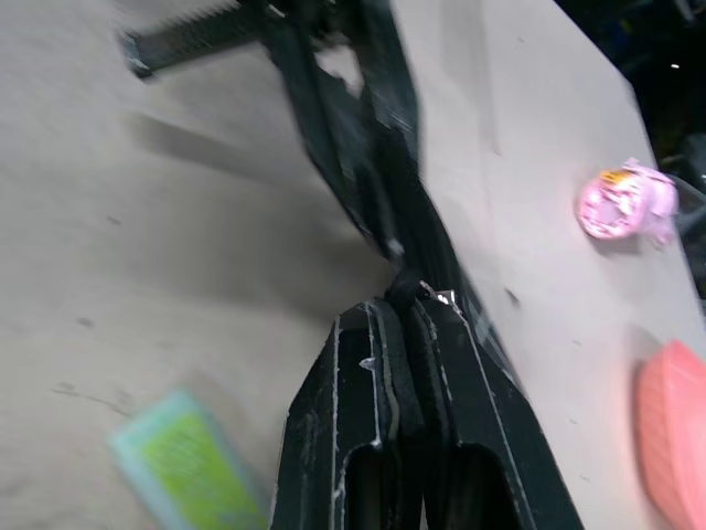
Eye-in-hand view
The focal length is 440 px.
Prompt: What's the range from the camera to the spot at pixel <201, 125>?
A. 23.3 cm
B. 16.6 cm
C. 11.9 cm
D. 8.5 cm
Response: B

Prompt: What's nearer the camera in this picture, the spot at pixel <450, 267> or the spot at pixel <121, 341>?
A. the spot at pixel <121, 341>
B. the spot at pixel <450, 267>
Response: B

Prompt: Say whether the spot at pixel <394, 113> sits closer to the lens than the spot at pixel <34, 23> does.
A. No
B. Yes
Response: B

